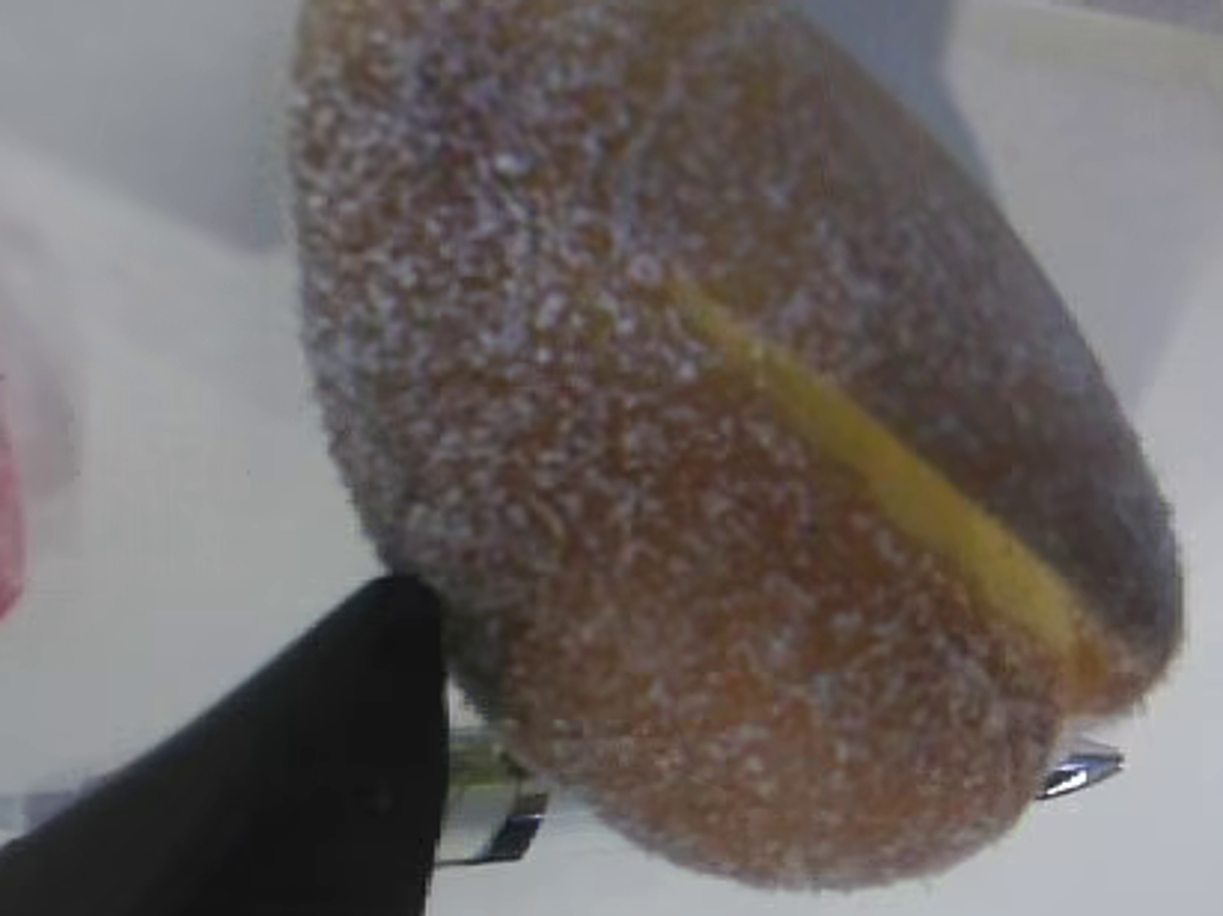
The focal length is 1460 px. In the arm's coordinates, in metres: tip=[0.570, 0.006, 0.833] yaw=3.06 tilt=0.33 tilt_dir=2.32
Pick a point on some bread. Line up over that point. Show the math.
Bread: at (718, 492)
Going straight down, the gripper lands at: (851, 676)
Error right in the image ≈ -0.010 m
Error up in the image ≈ 0.024 m
Image right, in the arm's axes = (cos(yaw), sin(yaw)) = (cos(3.06), sin(3.06)) = (-0.997, 0.082)
Image up, in the arm's axes = (-sin(yaw), cos(yaw)) = (-0.082, -0.997)
Move = error right × image right + error up × image up = -0.010 × (-0.997, 0.082) + 0.024 × (-0.082, -0.997) = (0.008, -0.025) m
Goal = tip + move = (0.570, 0.006) + (0.008, -0.025) = (0.578, -0.019) m
Distance to move = √(0.008² + (-0.025)²) = 0.026 m
Lined up before moving (within 0.02 m)? 0.026 ≥ 0.02, so no
